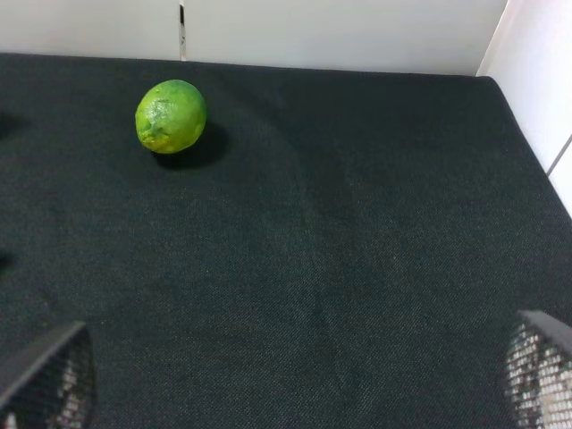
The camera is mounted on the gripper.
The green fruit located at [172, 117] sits 52 cm from the camera.
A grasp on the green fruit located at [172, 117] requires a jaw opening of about 7 cm.
